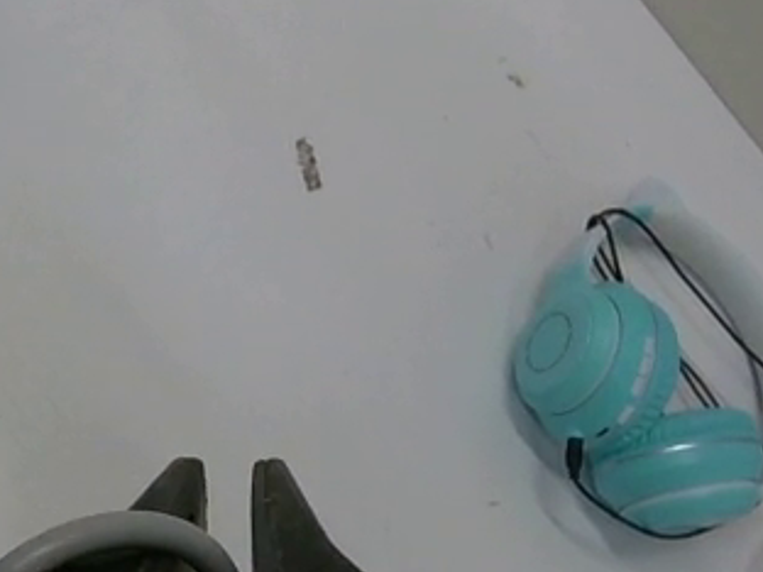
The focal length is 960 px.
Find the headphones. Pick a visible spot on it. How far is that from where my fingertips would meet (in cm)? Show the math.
Where the fingertips would meet: pixel (225, 478), depth ≈ 14.9 cm
Headphones: pixel (597, 355), depth ≈ 46.8 cm
Ahead = object depth - fingertip depth = 46.8 - 14.9 = 31.9 cm
Right of the fingertips ≈ 16.9 cm
Down from the fingertips ≈ -1.9 cm
Distance = √(ahead² + right² + down²) = √(31.9² + 16.9² + (-1.9)²) = 36.2 cm
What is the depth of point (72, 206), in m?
0.466
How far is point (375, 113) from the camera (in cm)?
54.9
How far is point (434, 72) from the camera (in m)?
0.574
